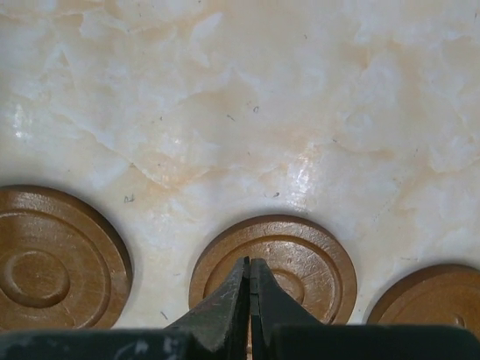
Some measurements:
How far should the hand move laterally to line up with the wooden coaster seen at [445, 293]? Roughly is fine. Tell me briefly.
=> Should be 13 centimetres right.
